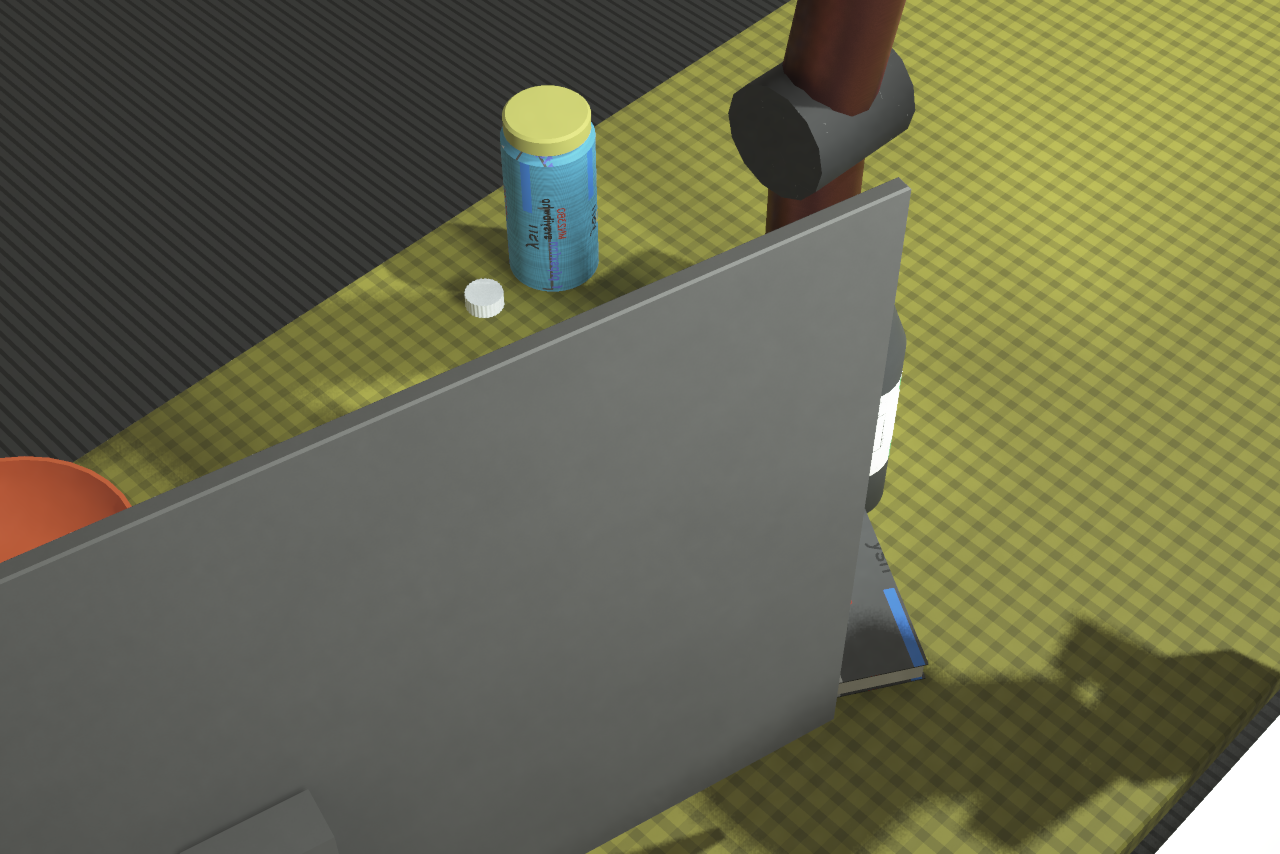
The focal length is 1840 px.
What's the as-the-crow-flies distance from the surface at (558, 360) to the cap @ (484, 298)? Answer: 0.659 meters
please estimate depth for the surface at (510, 178) Answer: 1.240 meters
Find the distance between the cap @ (484, 298) and the camera. Answer: 1.292 meters
